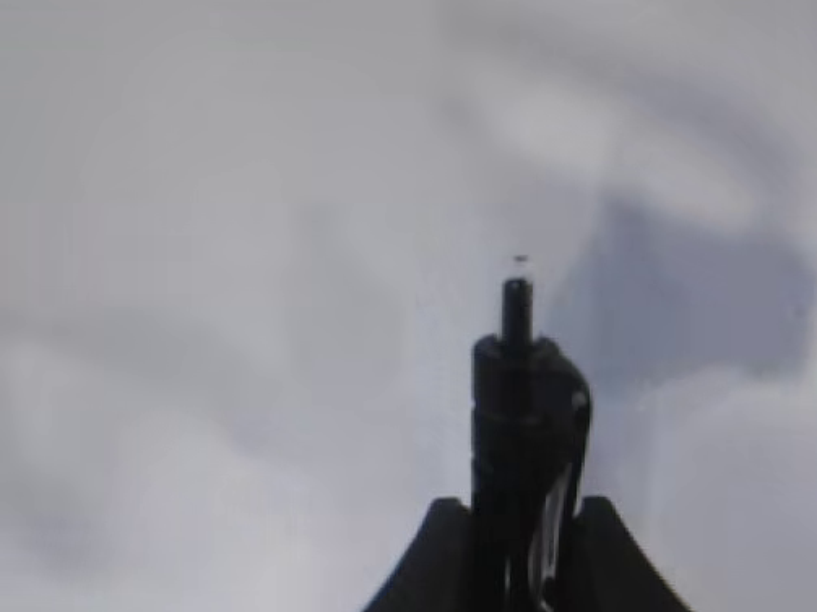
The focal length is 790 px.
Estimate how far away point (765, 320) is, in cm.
13.3
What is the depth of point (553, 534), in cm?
10.7
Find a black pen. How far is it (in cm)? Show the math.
Position in the image: (523, 409)
Edge pixels: (472, 524), (571, 525)
Apparent size = √((571 - 472)² + (525 - 524)²) = 99 px
Real size ≈ 1.3 cm
Distance from the camera = focal length · real size / apparent size = 790 · 1.3 / 99 = 10.4 cm
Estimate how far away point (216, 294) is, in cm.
14.0
